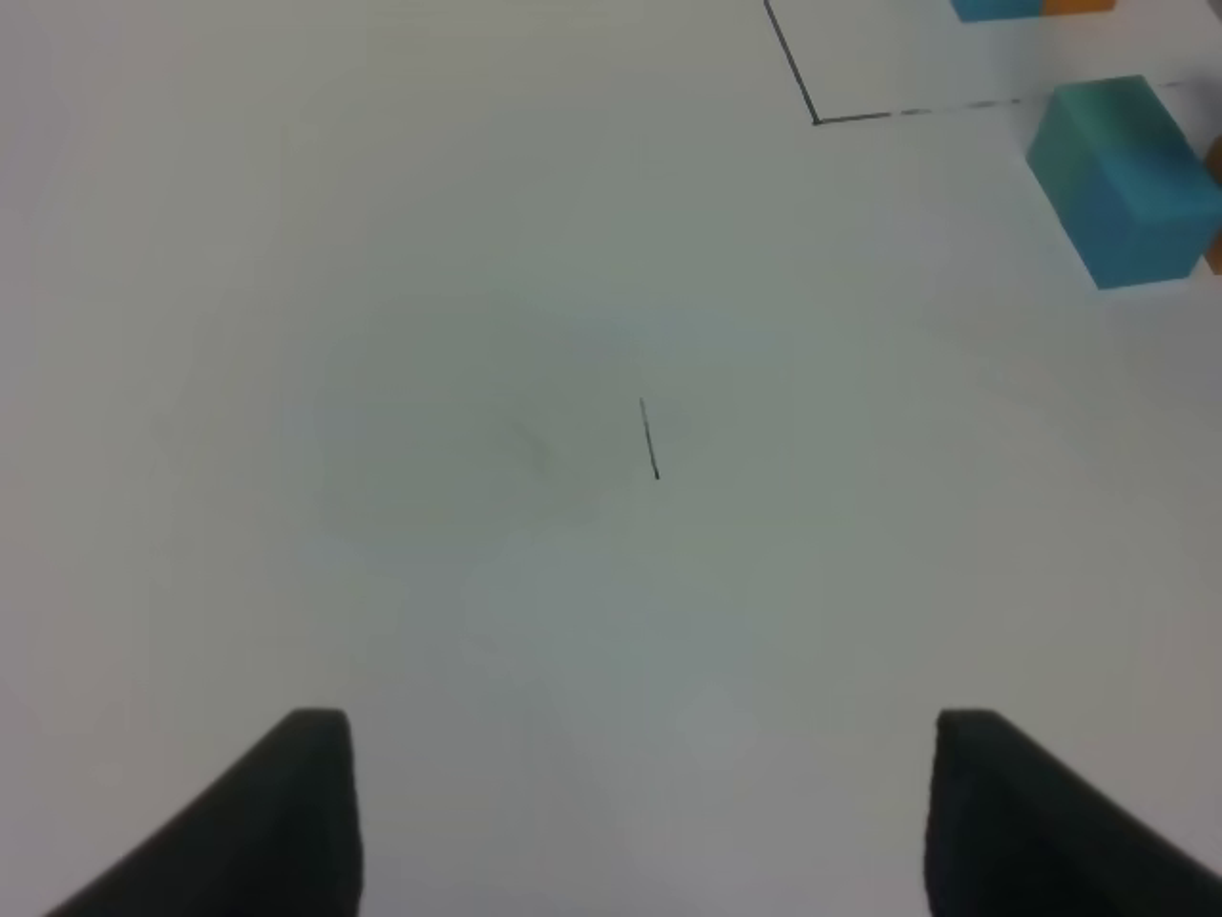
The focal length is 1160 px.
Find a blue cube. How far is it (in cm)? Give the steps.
Pixel: (1135, 199)
Endpoints: (1073, 87), (1181, 276)
Size in pixels = √((1181 - 1073)² + (276 - 87)²) = 218 px
True size ≈ 8.3 cm
Distance = focal length × true size / size in pixels = 1160 × 8.3 / 218 = 44.2 cm
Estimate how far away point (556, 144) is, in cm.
48.3
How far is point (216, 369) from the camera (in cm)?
41.7
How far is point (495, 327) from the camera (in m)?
0.430
